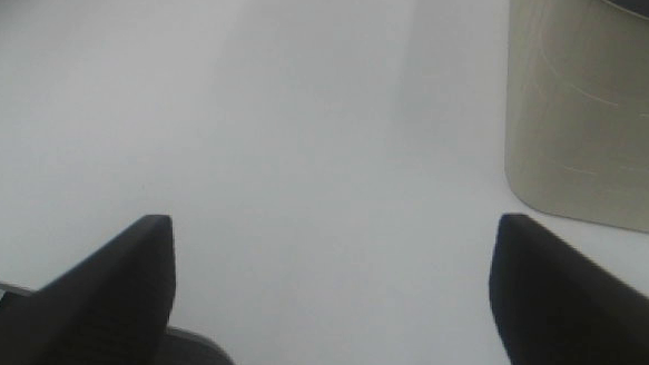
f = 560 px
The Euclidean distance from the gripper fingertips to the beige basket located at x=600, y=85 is 8 inches.
